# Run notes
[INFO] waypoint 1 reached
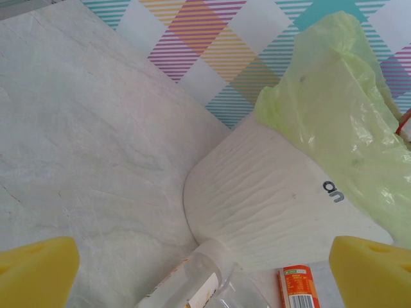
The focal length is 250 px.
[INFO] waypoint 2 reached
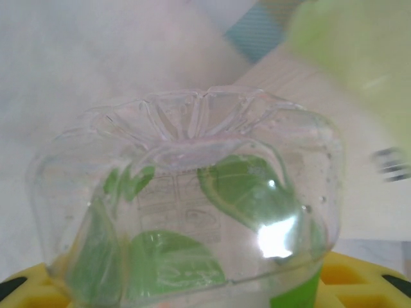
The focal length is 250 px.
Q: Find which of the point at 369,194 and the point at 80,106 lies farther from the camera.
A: That's the point at 80,106.
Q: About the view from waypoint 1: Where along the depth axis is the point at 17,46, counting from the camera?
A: 367 millimeters.
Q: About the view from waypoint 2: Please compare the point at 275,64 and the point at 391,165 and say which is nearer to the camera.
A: That would be the point at 391,165.
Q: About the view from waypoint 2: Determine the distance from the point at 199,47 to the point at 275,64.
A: Around 239 millimeters.
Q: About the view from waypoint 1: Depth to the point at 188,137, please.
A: Estimated at 512 millimeters.
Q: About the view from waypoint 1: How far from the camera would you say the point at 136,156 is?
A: About 408 millimeters from the camera.
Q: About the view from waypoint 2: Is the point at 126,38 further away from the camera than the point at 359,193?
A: Yep
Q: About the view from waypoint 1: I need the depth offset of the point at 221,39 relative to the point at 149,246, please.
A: 167 millimeters farther.
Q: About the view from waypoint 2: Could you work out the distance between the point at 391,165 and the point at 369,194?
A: The distance is about 30 millimeters.
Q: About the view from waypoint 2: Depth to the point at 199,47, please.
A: The camera is 438 millimeters from the point at 199,47.
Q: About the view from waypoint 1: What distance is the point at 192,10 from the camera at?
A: It's 490 millimeters away.
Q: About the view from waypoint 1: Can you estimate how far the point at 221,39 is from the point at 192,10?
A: Around 79 millimeters.
